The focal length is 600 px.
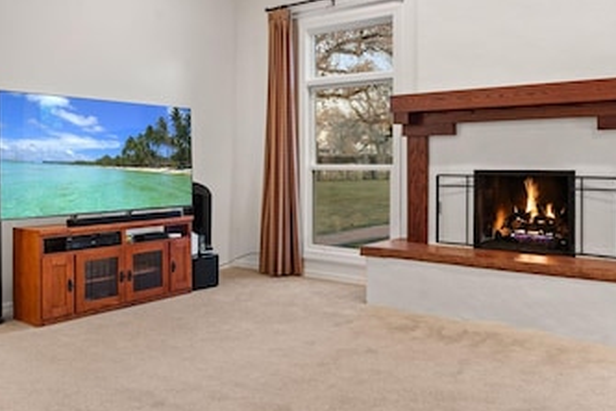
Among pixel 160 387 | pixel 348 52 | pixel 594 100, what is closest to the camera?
pixel 160 387

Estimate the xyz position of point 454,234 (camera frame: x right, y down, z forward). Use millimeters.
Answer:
(1137, 220, 4531)

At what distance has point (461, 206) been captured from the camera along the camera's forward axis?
14.7 ft

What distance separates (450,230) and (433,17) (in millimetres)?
1666

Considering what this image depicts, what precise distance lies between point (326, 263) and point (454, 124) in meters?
1.92

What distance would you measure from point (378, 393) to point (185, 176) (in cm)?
323

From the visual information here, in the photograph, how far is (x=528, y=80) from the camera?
404cm

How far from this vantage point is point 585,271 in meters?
3.52

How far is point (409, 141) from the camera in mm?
4717

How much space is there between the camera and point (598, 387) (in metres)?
2.80

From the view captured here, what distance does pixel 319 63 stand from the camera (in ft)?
19.2

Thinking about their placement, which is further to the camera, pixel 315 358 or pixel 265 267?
pixel 265 267

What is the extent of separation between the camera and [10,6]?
469 centimetres

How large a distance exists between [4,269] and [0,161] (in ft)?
2.54

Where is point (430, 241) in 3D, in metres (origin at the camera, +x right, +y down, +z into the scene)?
(0.97, 0.28, 4.63)

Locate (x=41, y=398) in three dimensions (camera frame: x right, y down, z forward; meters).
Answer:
(-1.20, 0.88, 3.06)

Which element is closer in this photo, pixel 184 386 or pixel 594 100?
pixel 184 386

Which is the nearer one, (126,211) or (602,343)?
(602,343)

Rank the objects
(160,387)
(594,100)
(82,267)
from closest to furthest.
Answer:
1. (160,387)
2. (594,100)
3. (82,267)

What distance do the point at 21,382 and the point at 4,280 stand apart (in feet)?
5.27

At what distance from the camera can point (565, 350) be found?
11.0 ft

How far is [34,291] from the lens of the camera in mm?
4437

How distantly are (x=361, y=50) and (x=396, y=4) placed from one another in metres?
0.65
